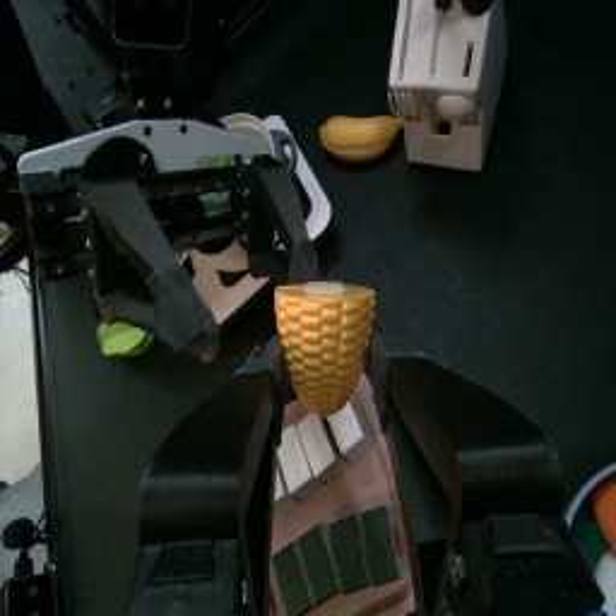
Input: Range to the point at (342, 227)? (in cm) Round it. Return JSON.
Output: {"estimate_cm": 39}
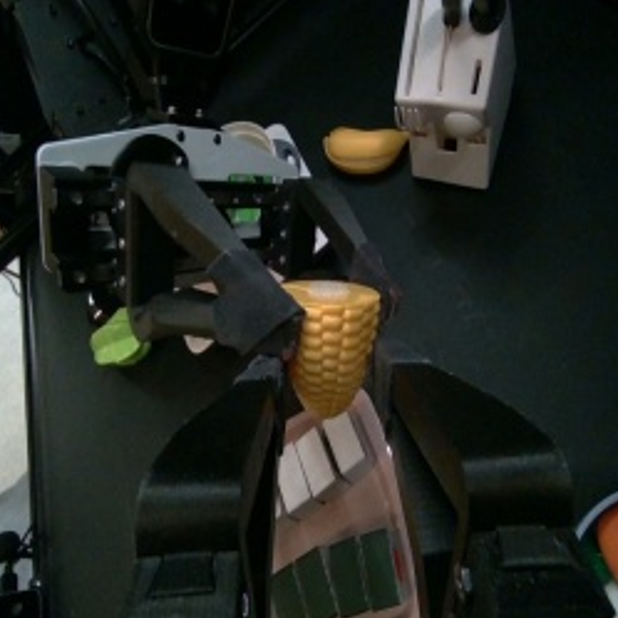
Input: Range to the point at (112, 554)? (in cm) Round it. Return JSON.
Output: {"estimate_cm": 38}
